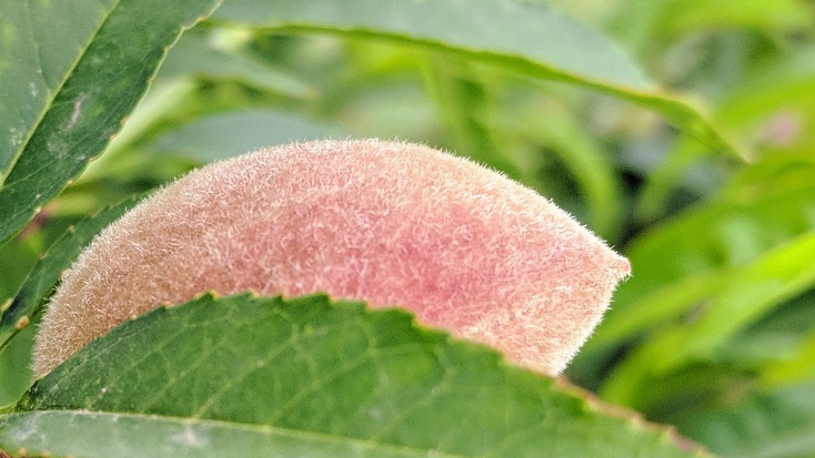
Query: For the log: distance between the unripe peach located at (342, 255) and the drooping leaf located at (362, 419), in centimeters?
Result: 1.7 centimeters.
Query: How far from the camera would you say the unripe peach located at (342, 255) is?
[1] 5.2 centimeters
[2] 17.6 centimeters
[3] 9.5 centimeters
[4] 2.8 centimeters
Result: 3
